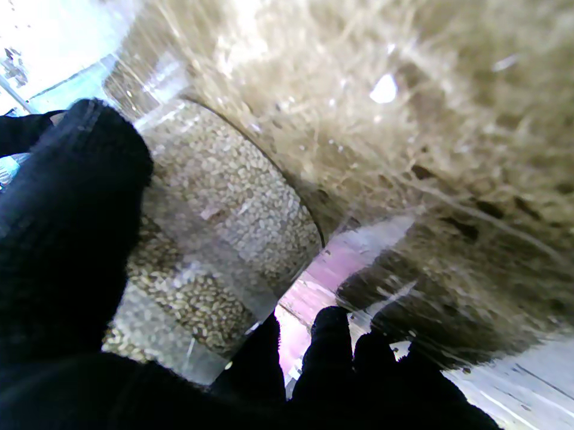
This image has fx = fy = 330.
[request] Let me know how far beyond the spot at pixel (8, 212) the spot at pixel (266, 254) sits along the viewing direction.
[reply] Compared with the spot at pixel (8, 212), the spot at pixel (266, 254) is farther from the lens by 38 mm.
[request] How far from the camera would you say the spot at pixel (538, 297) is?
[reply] The picture puts the spot at pixel (538, 297) at a depth of 61 mm.
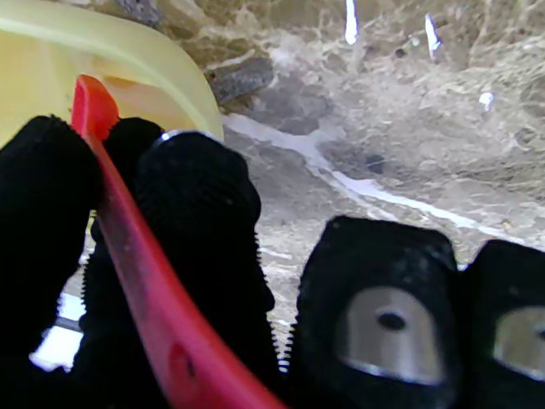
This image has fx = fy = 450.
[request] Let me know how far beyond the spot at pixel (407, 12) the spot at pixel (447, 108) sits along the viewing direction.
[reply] Compared with the spot at pixel (407, 12), the spot at pixel (447, 108) is farther from the lens by 23 mm.
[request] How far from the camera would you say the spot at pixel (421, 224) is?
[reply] The picture puts the spot at pixel (421, 224) at a depth of 193 mm.
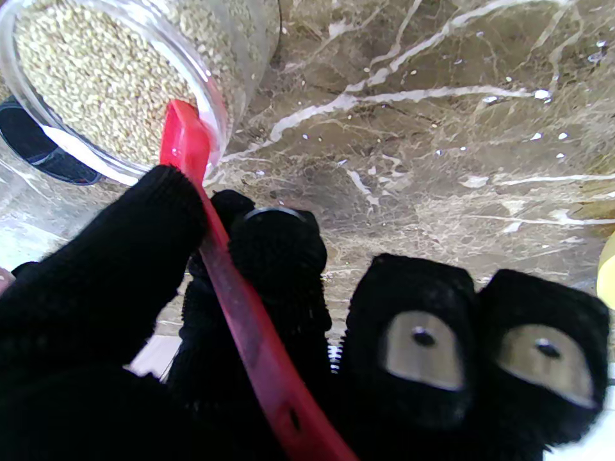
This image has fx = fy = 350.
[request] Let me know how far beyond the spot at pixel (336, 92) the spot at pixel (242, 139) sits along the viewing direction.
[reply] Compared with the spot at pixel (336, 92), the spot at pixel (242, 139) is farther from the lens by 40 mm.
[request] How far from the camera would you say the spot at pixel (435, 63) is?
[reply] The picture puts the spot at pixel (435, 63) at a depth of 181 mm.
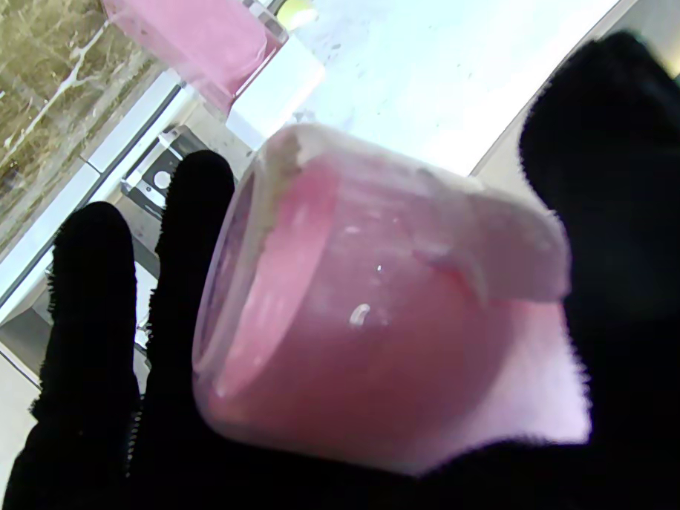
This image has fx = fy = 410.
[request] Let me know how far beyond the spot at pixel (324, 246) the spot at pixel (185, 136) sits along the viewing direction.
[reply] Compared with the spot at pixel (324, 246), the spot at pixel (185, 136) is farther from the lens by 385 mm.
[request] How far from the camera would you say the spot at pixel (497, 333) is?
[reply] The picture puts the spot at pixel (497, 333) at a depth of 85 mm.
